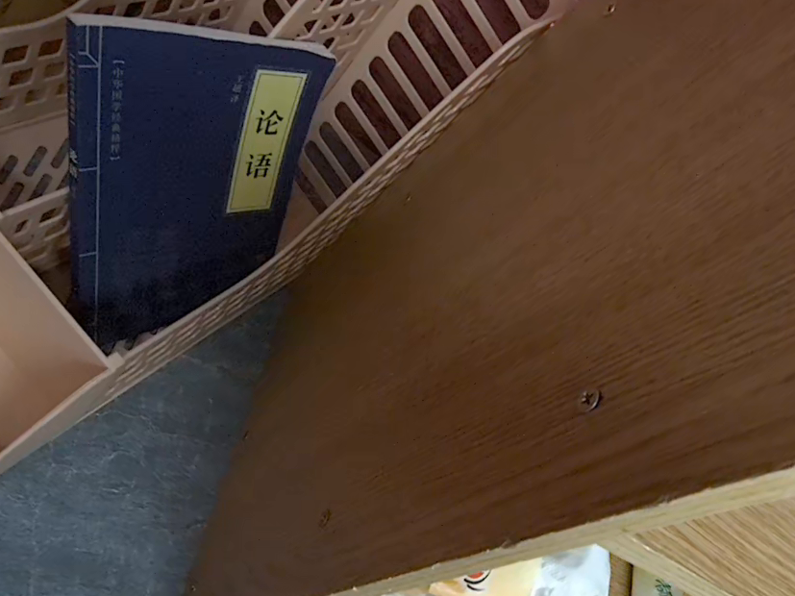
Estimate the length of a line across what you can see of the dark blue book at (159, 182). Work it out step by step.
Actual size ≈ 12.4 cm
Endpoints: (74, 182), (292, 182)
Size in the image = 292 - 74 = 218 px
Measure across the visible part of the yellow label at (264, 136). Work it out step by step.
Actual size ≈ 8.8 cm
Endpoints: (244, 213), (282, 71)
Size in the image = √((282 - 244)² + (213 - 71)²) = 147 px
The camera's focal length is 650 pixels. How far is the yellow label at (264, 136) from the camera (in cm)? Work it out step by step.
Depth = focal length · actual size / size in the image = 650 · 8.8 / 147 = 38.9 cm
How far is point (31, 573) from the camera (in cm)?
34.4
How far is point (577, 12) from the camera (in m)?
0.310
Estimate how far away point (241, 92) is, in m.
0.348
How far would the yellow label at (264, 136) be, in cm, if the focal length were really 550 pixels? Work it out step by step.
Depth = focal length · actual size / size in the image = 550 · 8.8 / 147 = 32.9 cm
